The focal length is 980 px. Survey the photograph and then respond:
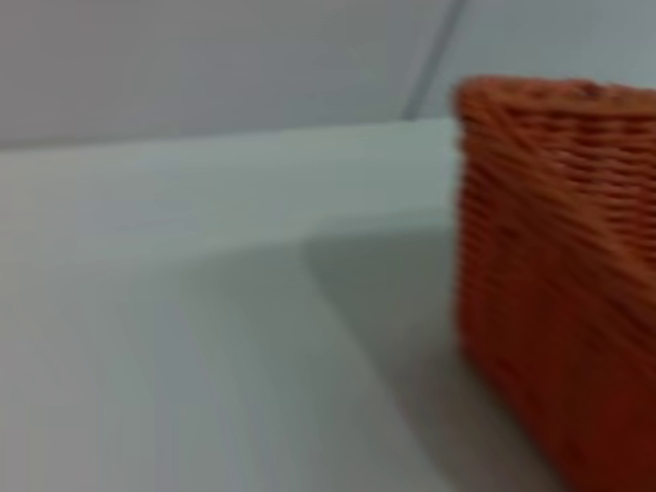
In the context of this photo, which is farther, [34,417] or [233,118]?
[233,118]

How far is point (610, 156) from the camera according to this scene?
16.07 inches

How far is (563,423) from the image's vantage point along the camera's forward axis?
1.063 feet

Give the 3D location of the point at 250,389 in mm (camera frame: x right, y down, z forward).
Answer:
(-27, 50, 336)

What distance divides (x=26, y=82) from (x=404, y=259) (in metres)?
0.17

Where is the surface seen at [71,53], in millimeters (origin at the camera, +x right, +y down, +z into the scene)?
(-98, -73, 385)

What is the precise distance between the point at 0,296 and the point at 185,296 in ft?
0.21

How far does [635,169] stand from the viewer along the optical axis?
42.0cm

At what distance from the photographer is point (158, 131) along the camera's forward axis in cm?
44.0

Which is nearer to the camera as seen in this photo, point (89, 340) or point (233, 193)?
point (89, 340)

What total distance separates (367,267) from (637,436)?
6.22 inches

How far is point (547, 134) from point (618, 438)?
133 millimetres

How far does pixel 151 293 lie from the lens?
1.188 ft

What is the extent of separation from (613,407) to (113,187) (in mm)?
221

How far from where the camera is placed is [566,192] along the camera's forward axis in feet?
0.97

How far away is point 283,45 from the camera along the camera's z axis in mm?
444

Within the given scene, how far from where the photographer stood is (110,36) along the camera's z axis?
389mm

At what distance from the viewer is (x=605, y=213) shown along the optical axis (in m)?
0.42

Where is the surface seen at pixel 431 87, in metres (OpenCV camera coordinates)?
(0.055, -0.084, 0.521)

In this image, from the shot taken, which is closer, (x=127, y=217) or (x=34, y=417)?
(x=34, y=417)

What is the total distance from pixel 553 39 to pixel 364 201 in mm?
171
